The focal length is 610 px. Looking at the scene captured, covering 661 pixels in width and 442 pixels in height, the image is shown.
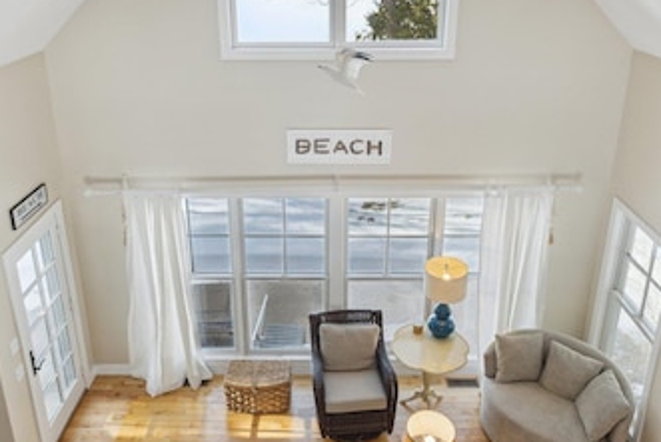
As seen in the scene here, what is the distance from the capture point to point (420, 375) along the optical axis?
6341 millimetres

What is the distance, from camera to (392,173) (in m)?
5.53

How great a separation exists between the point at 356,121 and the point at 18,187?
2793 mm

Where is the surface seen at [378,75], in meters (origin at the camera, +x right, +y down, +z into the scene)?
(0.41, -1.27, 5.16)

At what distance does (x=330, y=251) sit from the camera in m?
5.94

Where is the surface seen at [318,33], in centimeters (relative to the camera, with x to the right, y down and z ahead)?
(-11, -165, 520)

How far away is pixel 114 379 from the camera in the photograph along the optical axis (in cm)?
637

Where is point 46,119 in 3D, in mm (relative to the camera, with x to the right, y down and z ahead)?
(-2441, -888, 5171)

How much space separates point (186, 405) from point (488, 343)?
9.72 feet

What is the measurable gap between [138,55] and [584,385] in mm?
4695

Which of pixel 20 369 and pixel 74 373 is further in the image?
pixel 74 373

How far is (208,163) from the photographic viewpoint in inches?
216

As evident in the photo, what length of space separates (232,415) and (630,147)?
4.32m

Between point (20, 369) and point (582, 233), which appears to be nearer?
point (20, 369)

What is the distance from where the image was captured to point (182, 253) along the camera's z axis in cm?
574

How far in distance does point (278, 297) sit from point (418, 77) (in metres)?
2.74

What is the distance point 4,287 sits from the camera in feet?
14.9

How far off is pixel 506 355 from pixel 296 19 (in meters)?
3.49

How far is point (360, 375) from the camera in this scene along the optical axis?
570 cm

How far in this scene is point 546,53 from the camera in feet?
16.7
